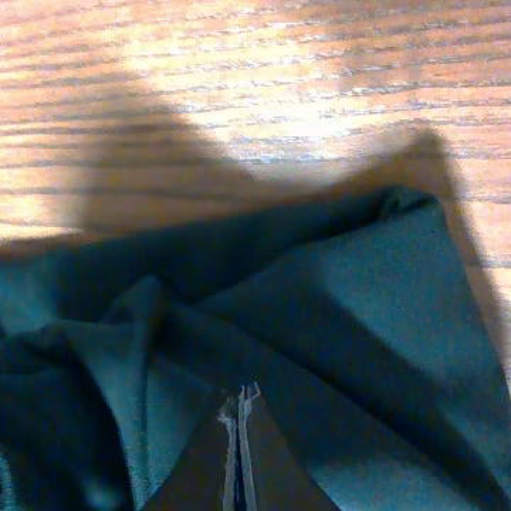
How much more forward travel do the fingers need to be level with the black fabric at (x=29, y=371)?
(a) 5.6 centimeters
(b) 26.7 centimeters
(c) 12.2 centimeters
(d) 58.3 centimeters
a
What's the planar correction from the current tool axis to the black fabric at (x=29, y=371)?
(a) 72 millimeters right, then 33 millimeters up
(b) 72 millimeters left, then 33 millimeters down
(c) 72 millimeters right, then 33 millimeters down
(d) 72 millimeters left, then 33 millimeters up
b
